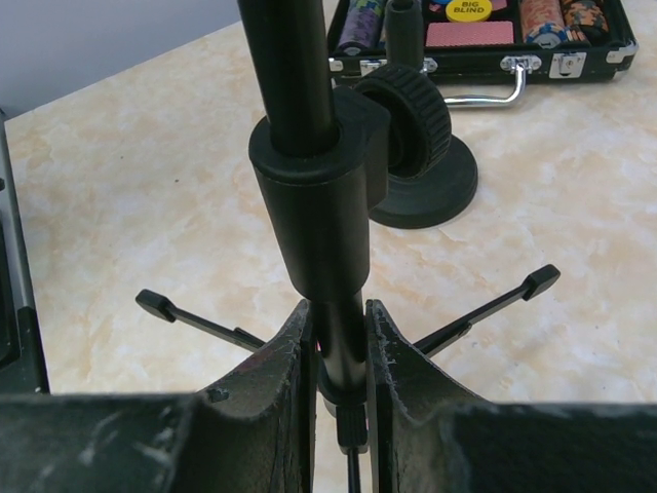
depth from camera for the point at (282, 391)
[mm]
77 mm or so.
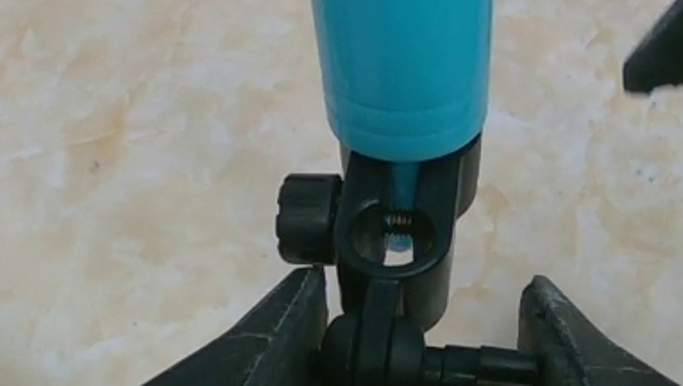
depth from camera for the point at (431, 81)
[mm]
138 mm or so.
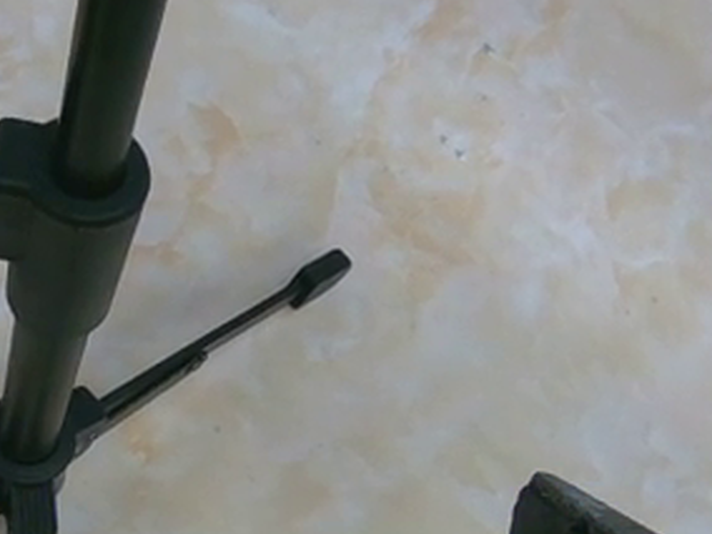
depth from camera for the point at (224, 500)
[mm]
298 mm or so.
